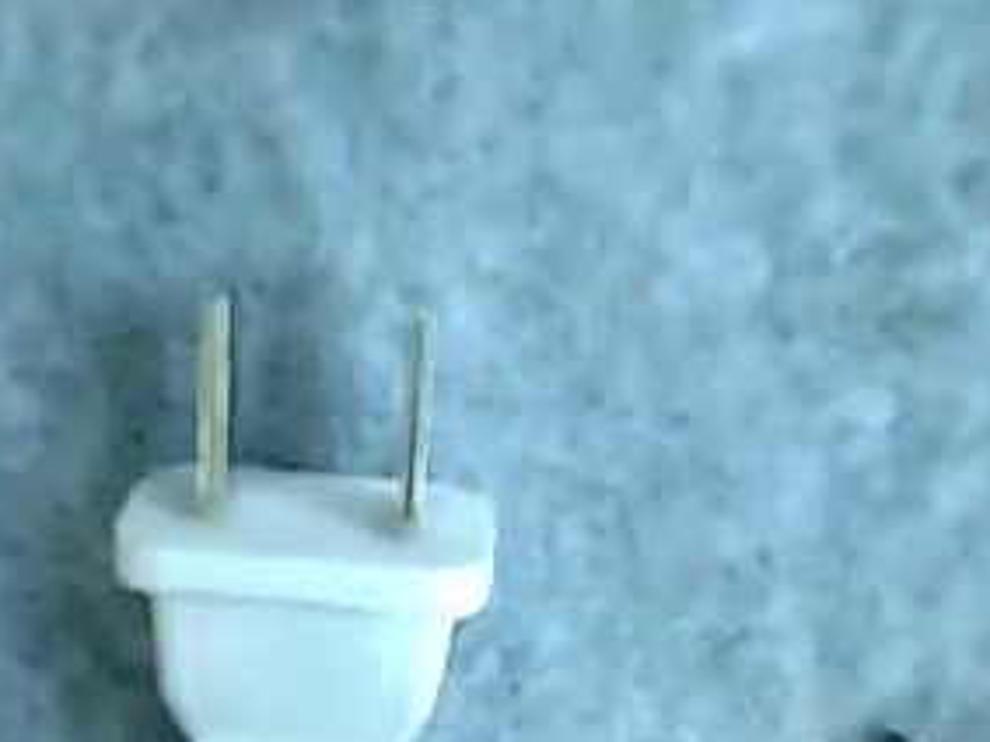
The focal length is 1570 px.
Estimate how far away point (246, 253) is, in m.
0.10
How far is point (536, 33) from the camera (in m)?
0.10
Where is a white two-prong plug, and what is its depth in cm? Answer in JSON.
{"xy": [309, 596], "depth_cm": 9.7}
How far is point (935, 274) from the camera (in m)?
0.10
